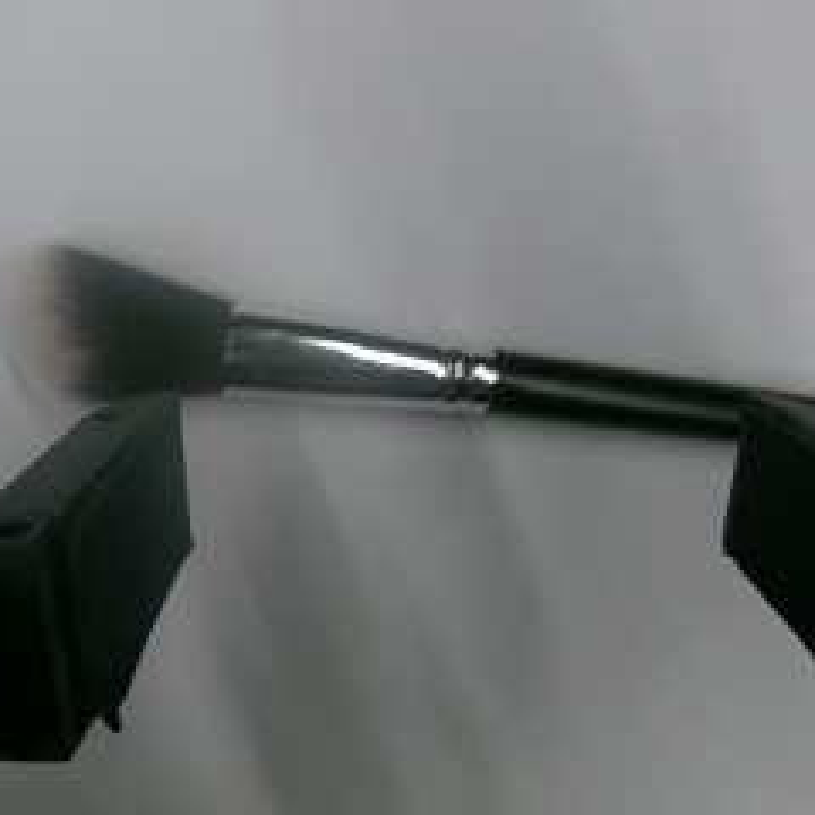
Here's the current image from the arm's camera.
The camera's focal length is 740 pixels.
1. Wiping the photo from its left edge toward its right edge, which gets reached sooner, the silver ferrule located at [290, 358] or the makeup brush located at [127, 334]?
The makeup brush.
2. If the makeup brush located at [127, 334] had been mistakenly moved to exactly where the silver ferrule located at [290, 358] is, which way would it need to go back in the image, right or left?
Left.
